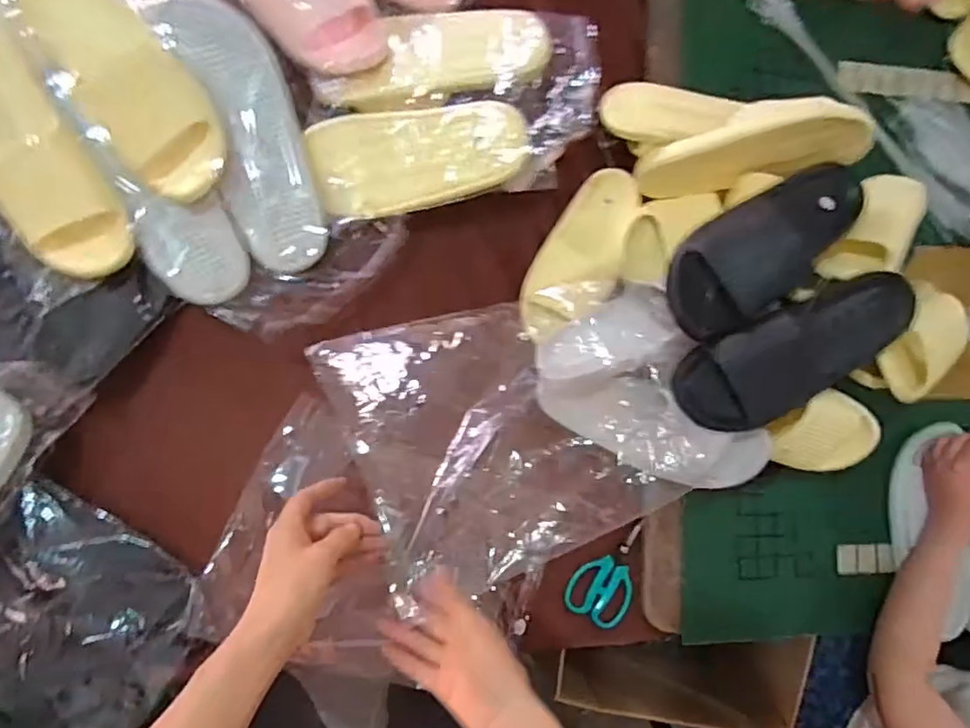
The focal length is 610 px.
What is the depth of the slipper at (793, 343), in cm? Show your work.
Opposite edges: (681, 409), (916, 300)
Actual span across the line of sight ≈ 27.3 cm
Apparent span = sqrt((916 - 681)^2 + (409 - 300)^2) = 259 px
Distance = focal length * actual span / apparent span = 610 * 27.3 / 259 = 64.3 cm
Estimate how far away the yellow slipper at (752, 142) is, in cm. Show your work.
Opposite edges: (633, 172), (872, 123)
Actual span across the line of sight ≈ 27.6 cm
Apparent span = sqrt((872 - 633)^2 + (172 - 123)^2) = 244 px
Distance = focal length * actual span / apparent span = 610 * 27.6 / 244 = 69.0 cm
